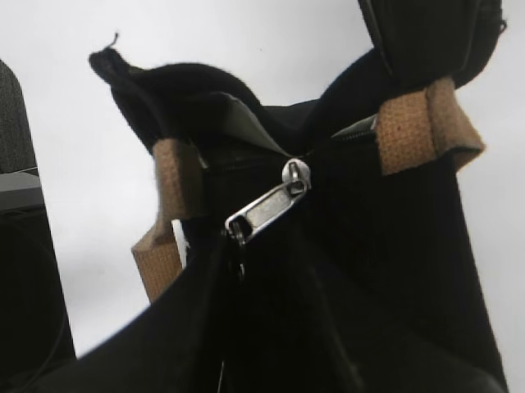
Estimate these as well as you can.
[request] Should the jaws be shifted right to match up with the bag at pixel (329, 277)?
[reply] Yes.
